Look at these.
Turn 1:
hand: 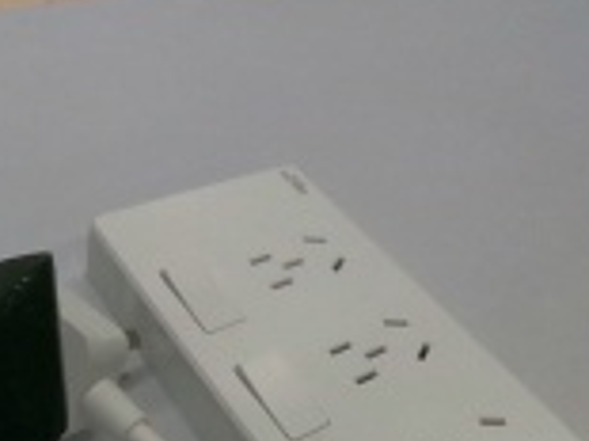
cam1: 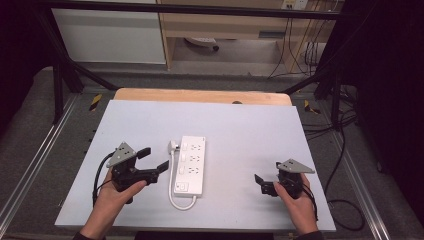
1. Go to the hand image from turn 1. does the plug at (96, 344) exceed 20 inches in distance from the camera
no
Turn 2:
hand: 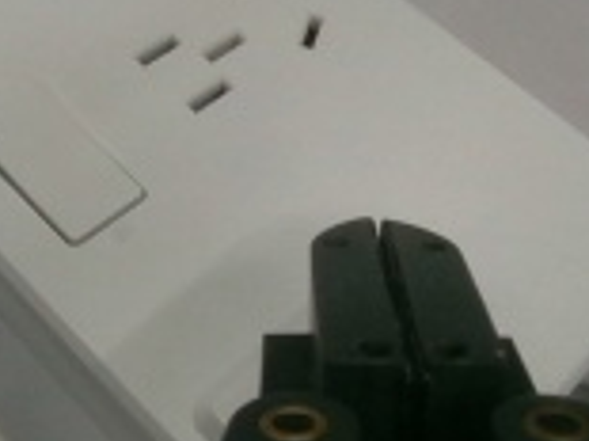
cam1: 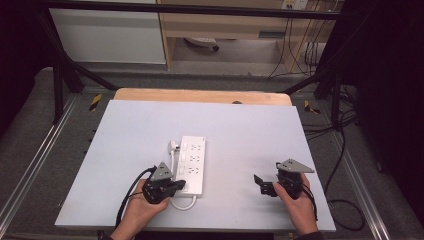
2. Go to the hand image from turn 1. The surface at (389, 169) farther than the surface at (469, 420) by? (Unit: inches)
approx. 5 inches
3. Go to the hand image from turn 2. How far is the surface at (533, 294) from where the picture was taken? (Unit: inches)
approx. 5 inches
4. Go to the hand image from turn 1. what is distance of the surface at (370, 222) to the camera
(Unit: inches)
approx. 13 inches
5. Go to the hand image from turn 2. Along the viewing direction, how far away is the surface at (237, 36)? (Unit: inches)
approx. 6 inches
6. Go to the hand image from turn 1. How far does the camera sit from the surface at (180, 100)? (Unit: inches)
approx. 15 inches
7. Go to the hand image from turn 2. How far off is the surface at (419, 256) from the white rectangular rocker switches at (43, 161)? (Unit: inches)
approx. 2 inches
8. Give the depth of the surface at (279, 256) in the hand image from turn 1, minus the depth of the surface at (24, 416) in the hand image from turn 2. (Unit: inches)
6 inches
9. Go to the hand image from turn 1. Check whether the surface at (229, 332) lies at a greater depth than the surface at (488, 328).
no
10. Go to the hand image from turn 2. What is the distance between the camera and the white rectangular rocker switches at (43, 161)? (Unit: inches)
approx. 5 inches
